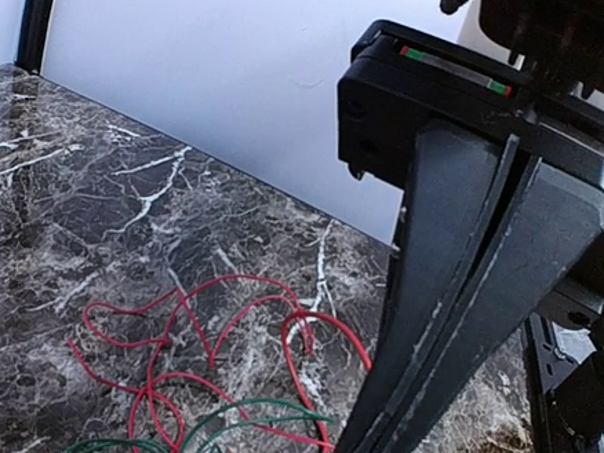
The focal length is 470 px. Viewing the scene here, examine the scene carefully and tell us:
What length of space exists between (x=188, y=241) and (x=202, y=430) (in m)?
0.168

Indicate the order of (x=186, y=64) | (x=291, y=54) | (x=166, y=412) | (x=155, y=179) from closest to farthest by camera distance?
(x=166, y=412)
(x=155, y=179)
(x=291, y=54)
(x=186, y=64)

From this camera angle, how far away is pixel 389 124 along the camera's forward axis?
11.8cm

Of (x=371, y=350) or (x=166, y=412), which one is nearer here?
(x=166, y=412)

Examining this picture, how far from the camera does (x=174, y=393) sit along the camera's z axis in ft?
0.835

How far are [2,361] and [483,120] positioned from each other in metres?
0.258

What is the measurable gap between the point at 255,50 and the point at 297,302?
0.999 ft

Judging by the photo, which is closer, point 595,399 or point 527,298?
point 527,298

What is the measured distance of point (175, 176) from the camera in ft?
1.459

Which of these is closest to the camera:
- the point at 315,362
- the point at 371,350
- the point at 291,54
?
the point at 315,362

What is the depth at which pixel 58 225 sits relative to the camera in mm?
325

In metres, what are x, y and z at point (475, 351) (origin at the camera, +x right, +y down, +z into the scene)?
(0.035, 0.025, 0.089)

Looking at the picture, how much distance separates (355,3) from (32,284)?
1.346ft

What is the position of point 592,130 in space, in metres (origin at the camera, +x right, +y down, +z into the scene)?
(0.072, -0.024, 0.101)

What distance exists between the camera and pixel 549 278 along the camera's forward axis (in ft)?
0.289

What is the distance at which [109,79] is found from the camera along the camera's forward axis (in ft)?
1.901

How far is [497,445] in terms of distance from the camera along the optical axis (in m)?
0.314

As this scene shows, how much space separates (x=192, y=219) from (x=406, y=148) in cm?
30.0

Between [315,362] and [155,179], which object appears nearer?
[315,362]

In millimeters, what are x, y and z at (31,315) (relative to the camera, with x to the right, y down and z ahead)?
(-165, 54, 252)

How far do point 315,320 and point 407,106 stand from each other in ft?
0.880

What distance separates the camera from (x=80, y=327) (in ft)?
0.862

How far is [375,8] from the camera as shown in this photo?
0.462 m
